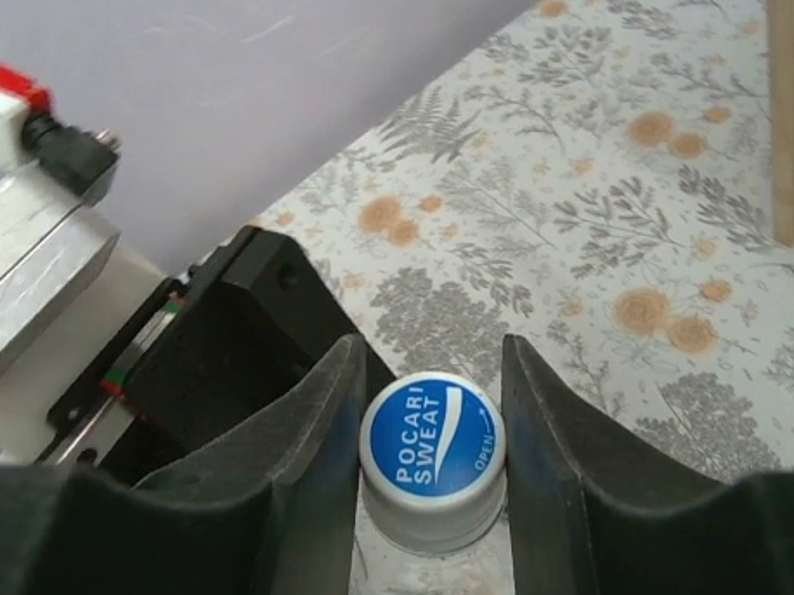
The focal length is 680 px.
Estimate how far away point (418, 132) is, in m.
0.717
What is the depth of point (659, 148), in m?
0.582
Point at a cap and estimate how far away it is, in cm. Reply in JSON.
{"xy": [432, 431], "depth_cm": 13.0}
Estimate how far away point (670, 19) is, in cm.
66.3
